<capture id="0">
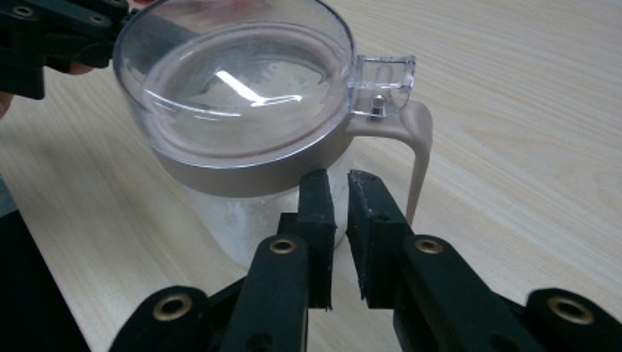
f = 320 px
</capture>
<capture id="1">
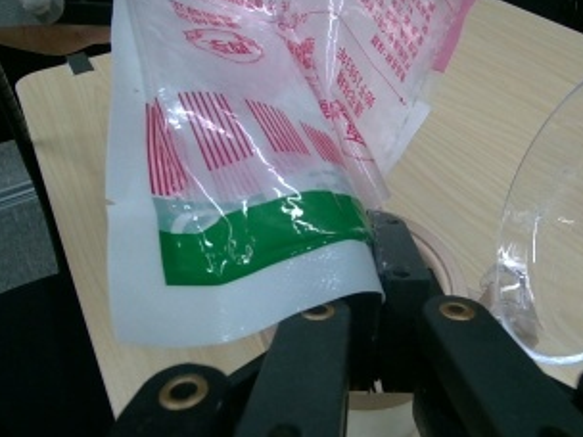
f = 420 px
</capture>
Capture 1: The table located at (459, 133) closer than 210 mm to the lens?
no

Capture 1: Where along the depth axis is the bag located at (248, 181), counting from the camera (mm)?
86 mm

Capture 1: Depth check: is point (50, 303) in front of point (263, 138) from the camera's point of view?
no

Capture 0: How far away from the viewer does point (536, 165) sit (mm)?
196 mm

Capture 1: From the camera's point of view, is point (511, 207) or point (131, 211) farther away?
point (511, 207)

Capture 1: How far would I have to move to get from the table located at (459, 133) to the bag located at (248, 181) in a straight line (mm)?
322 mm

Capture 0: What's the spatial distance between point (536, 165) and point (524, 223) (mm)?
46 mm

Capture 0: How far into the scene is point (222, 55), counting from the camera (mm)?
102 mm

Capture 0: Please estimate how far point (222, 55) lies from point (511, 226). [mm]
169 mm

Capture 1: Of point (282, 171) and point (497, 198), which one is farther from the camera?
point (497, 198)

